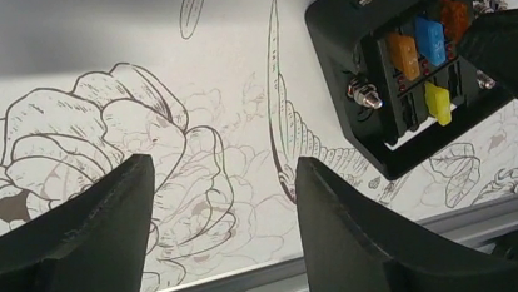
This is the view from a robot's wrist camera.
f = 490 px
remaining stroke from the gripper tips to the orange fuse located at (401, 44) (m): 0.054
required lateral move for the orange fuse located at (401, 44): right
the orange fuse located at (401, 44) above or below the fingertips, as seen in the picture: above
